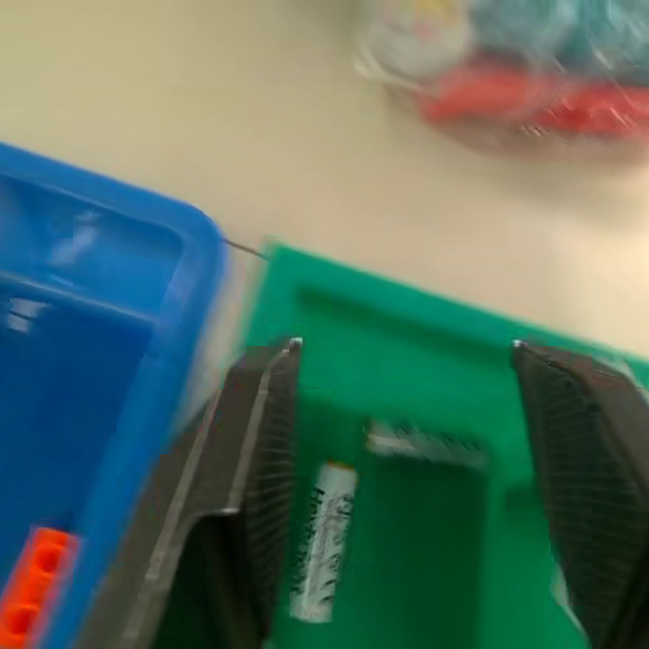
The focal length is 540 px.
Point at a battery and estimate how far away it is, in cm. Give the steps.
Location: (318, 557)
Opposite edges: (307, 623), (339, 462)
Apparent span = √((339 - 307)² + (623 - 462)²) = 164 px
Physical span ≈ 5.2 cm
Depth = focal length · physical span / apparent span = 540 · 5.2 / 164 = 17.1 cm
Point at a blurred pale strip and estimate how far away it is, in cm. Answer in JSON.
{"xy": [422, 440], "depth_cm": 19.4}
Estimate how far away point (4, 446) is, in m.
0.160
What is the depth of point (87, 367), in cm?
17.6
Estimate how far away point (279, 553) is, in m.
0.070
